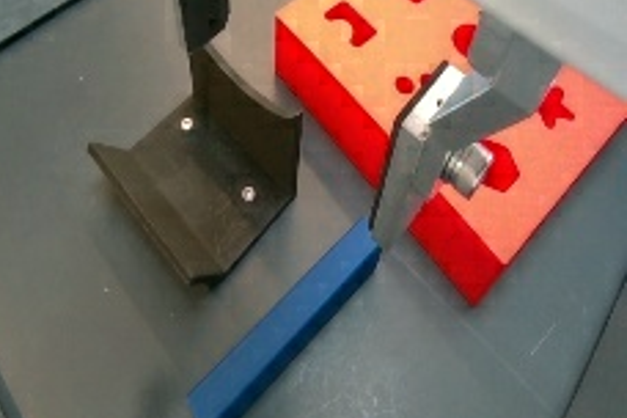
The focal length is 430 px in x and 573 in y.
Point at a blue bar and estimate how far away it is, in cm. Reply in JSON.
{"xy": [243, 375], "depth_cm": 25.3}
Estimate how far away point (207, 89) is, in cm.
35.7
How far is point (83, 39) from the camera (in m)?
0.423
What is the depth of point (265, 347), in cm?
26.0
